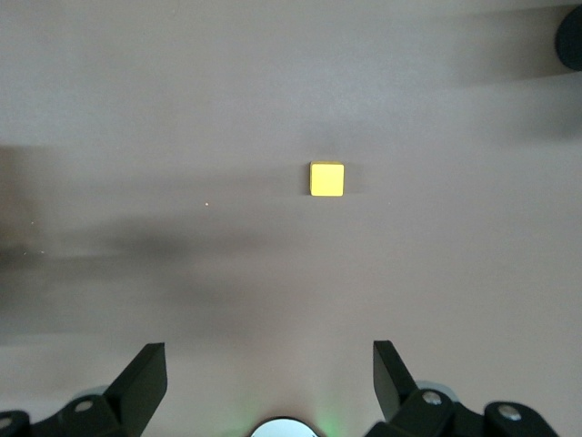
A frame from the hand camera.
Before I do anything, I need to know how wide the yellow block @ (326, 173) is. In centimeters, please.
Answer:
5.1
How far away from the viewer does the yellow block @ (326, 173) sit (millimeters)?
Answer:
550
